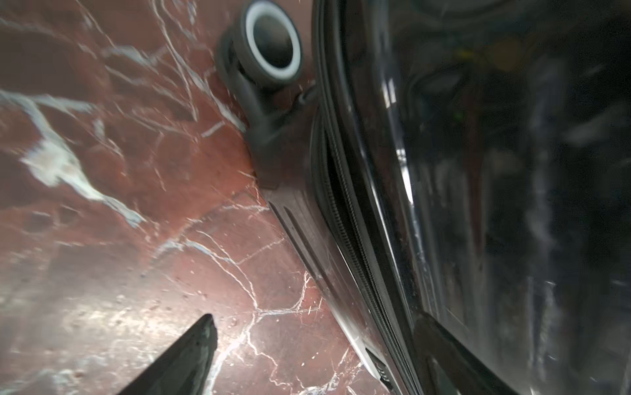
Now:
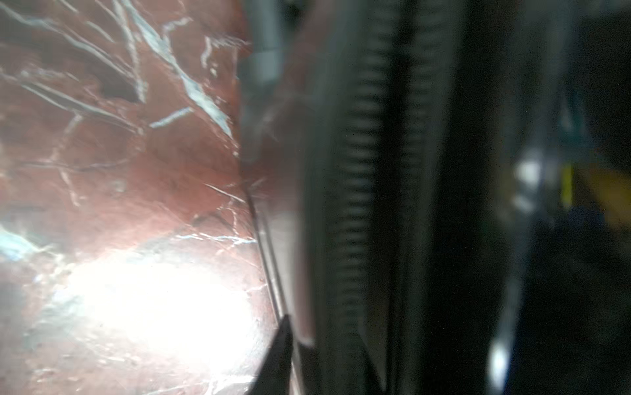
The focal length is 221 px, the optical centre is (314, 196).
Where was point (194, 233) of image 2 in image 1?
[233, 204]
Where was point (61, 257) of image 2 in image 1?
[158, 224]
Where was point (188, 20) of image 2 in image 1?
[215, 67]
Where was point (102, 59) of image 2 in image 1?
[172, 98]
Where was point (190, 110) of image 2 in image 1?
[223, 123]
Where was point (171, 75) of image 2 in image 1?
[211, 102]
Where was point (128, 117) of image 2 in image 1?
[188, 131]
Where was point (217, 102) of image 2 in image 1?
[238, 116]
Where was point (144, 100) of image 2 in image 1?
[196, 120]
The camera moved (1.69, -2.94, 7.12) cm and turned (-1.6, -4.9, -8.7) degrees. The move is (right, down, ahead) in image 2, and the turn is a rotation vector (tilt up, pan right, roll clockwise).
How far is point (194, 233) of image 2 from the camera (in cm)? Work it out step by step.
In image 1: (233, 204)
Lens distortion: small
Without the rotation = (233, 204) rotated by (1.6, 4.9, 8.7) degrees = (254, 187)
Parallax in x = 254 − 194 = 60 px
Pixels from centre = 254 − 314 = -60 px
Depth = (focal length × move right − pixels from centre × move ahead) ÷ parallax = (221 × 1.69 − (-60) × 7.12) ÷ 60 = (373.49 − (-427.2)) ÷ 60 = 800.69 ÷ 60 = 13.3 cm
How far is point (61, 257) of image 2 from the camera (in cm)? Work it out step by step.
In image 1: (158, 224)
Lens distortion: small
Without the rotation = (158, 224) rotated by (1.6, 4.9, 8.7) degrees = (183, 195)
Parallax in x = 183 − 61 = 122 px
Pixels from centre = 183 − 314 = -131 px
Depth = (focal length × move right − pixels from centre × move ahead) ÷ parallax = (221 × 1.69 − (-131) × 7.12) ÷ 122 = (373.49 − (-932.72)) ÷ 122 = 1306.21 ÷ 122 = 10.7 cm
